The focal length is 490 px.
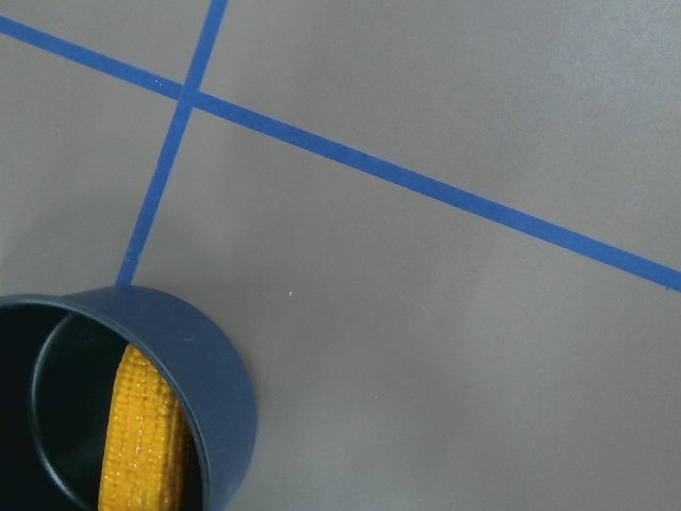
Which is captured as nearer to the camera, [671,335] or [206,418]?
[206,418]

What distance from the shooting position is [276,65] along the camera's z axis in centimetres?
28.8

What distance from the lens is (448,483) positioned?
11.39 inches

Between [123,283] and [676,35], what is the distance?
34.6cm

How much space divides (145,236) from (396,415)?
0.190m

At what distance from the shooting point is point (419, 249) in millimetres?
283

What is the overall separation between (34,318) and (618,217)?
34.2cm

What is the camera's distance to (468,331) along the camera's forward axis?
11.10 inches

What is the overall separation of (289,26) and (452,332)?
202 millimetres

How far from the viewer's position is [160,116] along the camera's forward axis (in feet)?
0.990

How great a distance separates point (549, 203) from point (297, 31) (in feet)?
0.571

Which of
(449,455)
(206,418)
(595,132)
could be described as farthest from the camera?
(449,455)

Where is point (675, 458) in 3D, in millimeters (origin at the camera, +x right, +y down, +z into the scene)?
(185, 113, 270)

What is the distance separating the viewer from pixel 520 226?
0.898 ft

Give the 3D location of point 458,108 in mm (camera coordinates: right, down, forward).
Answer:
(66, -81, 274)

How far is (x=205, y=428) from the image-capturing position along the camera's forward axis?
226mm

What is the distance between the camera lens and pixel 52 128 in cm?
31.3

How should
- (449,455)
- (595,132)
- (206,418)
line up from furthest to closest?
(449,455)
(595,132)
(206,418)

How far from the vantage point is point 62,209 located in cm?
31.6

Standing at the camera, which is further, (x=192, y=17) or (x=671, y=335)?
(x=192, y=17)

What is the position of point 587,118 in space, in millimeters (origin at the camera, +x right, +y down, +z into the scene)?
(134, -73, 265)

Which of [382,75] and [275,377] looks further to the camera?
[275,377]

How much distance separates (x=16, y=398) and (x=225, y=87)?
23.8 cm
